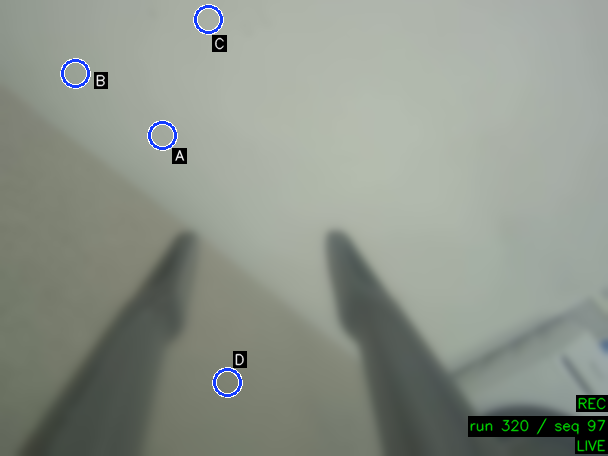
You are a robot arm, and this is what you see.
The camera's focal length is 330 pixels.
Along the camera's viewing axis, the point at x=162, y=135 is 53.3 cm out.
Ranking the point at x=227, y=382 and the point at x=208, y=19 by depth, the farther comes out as the point at x=208, y=19.
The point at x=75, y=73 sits 45.0 cm from the camera.
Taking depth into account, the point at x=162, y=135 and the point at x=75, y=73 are 15.5 cm apart.
